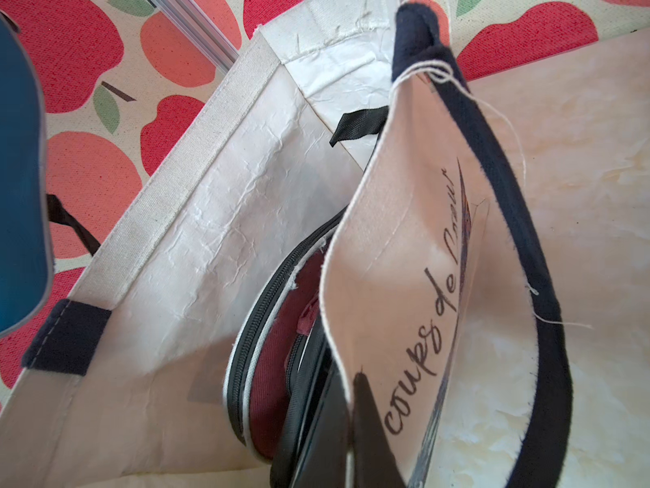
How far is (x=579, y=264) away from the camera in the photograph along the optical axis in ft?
0.76

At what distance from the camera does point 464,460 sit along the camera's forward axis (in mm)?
229

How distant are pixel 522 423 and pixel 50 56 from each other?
0.72 m

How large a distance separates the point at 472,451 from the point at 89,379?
0.28 meters

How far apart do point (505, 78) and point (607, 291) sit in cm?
30.9

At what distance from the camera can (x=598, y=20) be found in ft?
1.05

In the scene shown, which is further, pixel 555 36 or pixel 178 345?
pixel 555 36

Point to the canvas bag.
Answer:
(419, 275)

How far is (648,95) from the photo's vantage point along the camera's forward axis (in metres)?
0.25

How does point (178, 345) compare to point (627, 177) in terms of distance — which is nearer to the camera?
point (178, 345)

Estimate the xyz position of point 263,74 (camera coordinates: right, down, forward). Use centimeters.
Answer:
(-4.5, -11.8, 20.5)

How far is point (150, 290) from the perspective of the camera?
0.19 m

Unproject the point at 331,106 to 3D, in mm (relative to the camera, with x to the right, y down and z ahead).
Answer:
(6, -106, 223)

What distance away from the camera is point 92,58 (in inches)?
18.08

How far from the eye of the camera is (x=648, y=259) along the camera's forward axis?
0.20 meters

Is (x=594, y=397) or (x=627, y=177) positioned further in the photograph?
(x=627, y=177)

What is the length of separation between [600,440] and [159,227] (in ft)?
1.11

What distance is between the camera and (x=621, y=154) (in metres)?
0.25
